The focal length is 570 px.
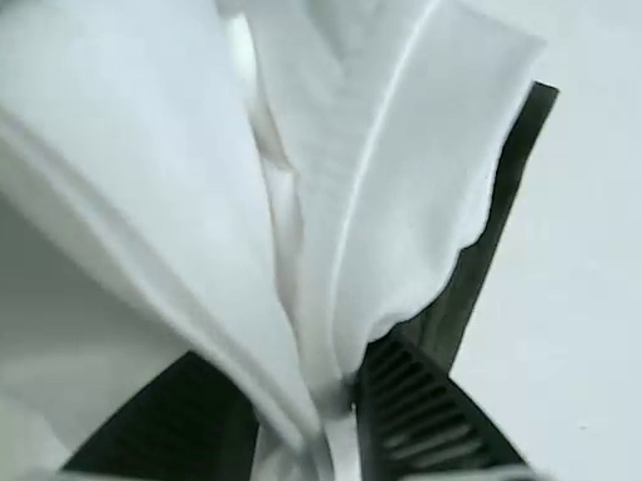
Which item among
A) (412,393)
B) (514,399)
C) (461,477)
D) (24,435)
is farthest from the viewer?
(514,399)

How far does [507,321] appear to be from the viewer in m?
0.308

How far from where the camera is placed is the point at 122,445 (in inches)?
3.43

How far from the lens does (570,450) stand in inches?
12.68

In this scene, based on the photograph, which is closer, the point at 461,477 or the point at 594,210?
the point at 461,477

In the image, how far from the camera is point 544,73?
0.313 metres

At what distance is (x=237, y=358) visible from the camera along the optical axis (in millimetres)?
113

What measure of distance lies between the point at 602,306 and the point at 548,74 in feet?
0.440

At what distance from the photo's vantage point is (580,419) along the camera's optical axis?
0.324 meters

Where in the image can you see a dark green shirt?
(509, 202)

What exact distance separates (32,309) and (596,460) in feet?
0.995

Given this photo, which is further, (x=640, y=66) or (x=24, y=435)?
(x=640, y=66)

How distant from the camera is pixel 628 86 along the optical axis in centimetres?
33.2

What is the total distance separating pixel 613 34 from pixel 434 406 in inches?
12.27

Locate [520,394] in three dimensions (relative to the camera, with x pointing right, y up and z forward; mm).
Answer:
(108, -83, 311)

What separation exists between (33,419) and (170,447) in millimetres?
171

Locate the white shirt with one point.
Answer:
(113, 127)

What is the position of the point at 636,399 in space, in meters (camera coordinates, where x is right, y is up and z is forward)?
(0.183, -0.093, 0.336)

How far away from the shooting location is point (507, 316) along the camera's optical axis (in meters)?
0.309
